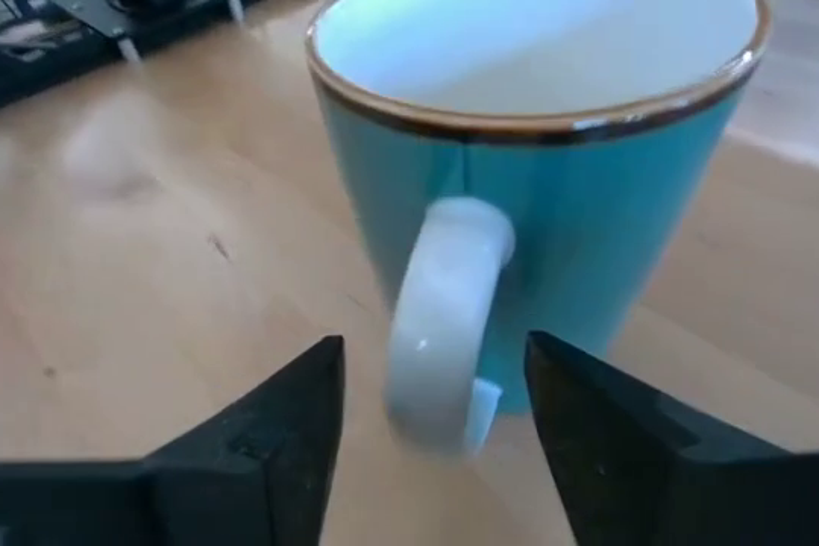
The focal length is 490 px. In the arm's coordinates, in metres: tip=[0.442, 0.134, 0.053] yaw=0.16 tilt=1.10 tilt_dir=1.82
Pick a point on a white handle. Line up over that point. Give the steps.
White handle: pixel (440, 328)
Going straight down, the gripper lands at: (439, 359)
Gap right in the picture ≈ 0.002 m
Gap up in the picture ≈ -0.011 m (as if seen from straight overhead; perspective puts the point's pixel above the landing spot)
Picture right, in the arm's axes = (cos(yaw), sin(yaw)) = (cos(0.16), sin(0.16)) = (0.987, 0.159)
Picture up, in the arm's axes = (-sin(yaw), cos(yaw)) = (-0.159, 0.987)
Move = gap right × picture right + gap up × picture up = 0.002 × (0.987, 0.159) + (-0.011) × (-0.159, 0.987) = (0.004, -0.011) m
Target = tip + move = (0.442, 0.134) + (0.004, -0.011) = (0.446, 0.123) m
Distance to move = √(0.004² + (-0.011)²) = 0.012 m
Lined up to begin with (within 0.02 m)? 0.012 < 0.02, so yes
